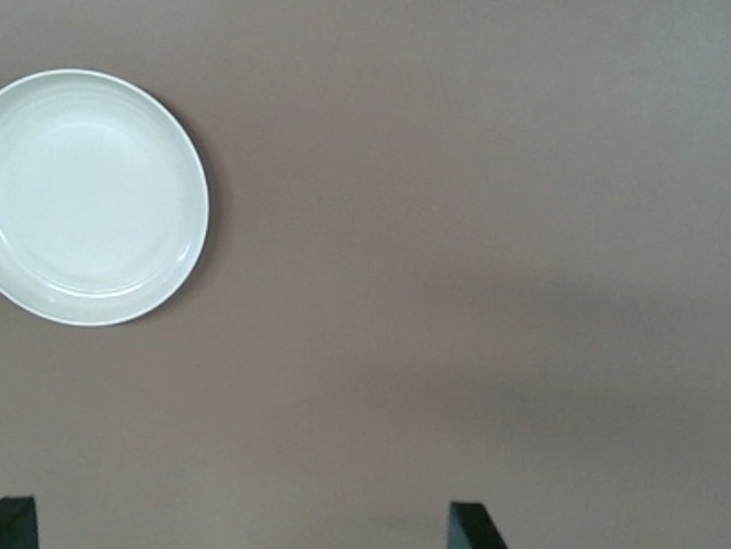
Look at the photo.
Measured from the camera, point (x=2, y=194) is 526 mm away.
The distance from the camera to point (x=4, y=436) is 588 mm.
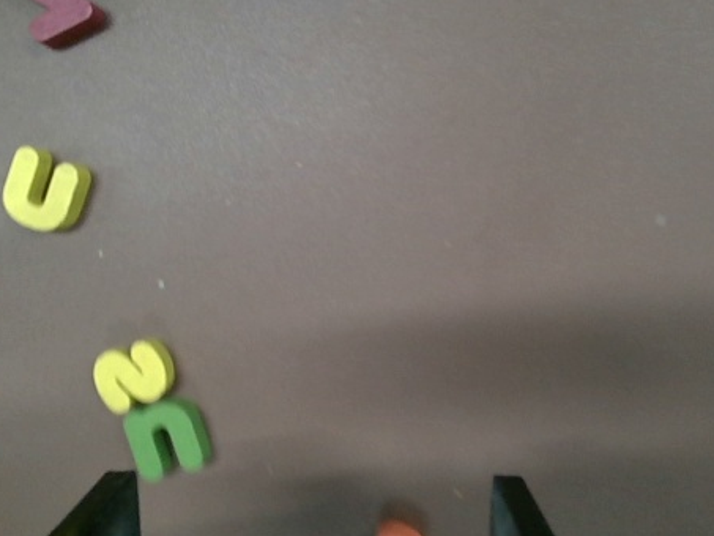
Measured from the camera, point (x=454, y=142) is 190 mm away.
The distance from the camera to point (x=637, y=188) is 186 mm.
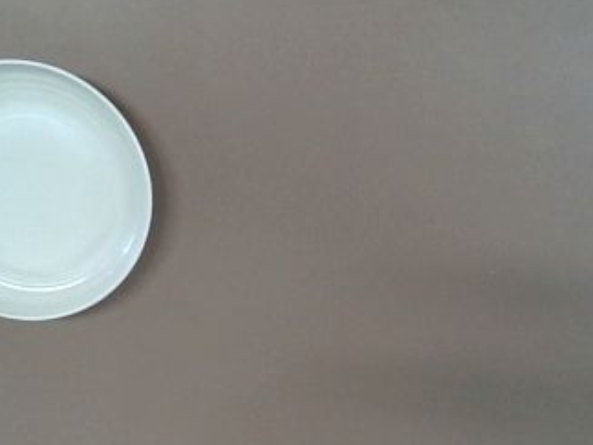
Measured from the camera, point (x=125, y=110) is 536 mm away.
The distance from the camera to point (x=247, y=30) is 527 mm.
